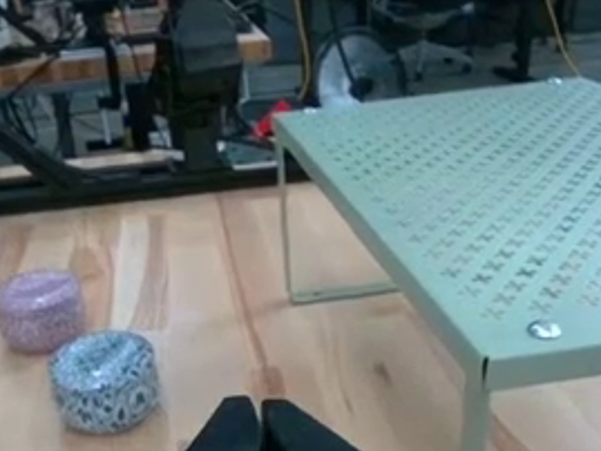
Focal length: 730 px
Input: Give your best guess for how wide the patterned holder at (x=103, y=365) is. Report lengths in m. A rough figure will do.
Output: Roughly 0.05 m.
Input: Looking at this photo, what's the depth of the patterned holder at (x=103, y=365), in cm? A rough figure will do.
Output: The patterned holder at (x=103, y=365) sits about 40 cm away.
